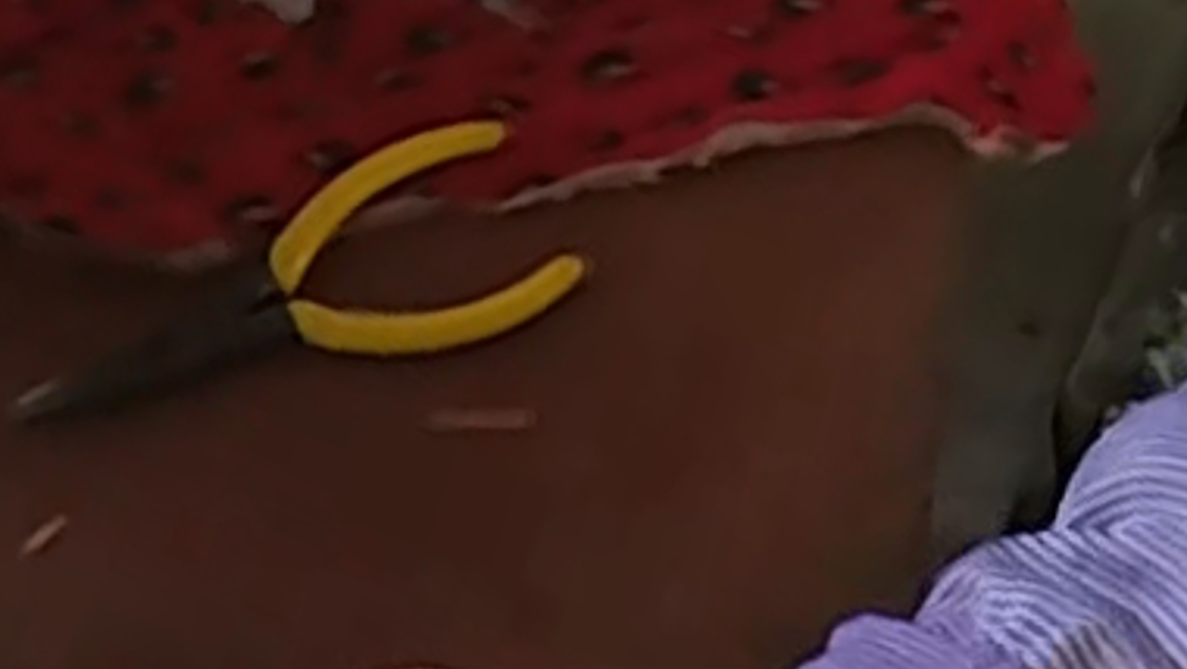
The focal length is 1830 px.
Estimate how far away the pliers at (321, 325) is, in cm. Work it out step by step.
Opposite edges: (14, 417), (584, 264)
Actual span across the view ≈ 12.9 cm
Apparent span = sqrt((584 - 14)^2 + (417 - 264)^2) = 590 px
Distance from the camera = focal length * actual span / apparent span = 1830 * 12.9 / 590 = 40.0 cm
